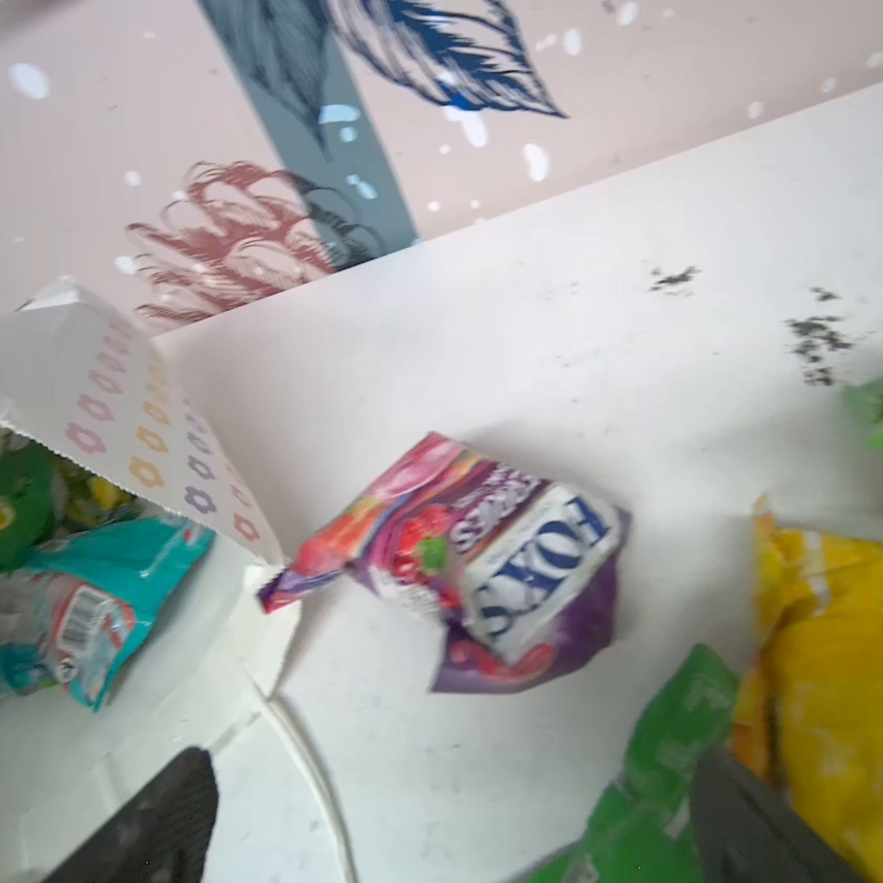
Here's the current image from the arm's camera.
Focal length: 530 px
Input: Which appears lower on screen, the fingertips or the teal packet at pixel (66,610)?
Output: The fingertips
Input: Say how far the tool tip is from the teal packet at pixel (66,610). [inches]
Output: Around 10.8 in
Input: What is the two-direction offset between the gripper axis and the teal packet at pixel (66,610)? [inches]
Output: Left by 8.1 in; down by 3.9 in
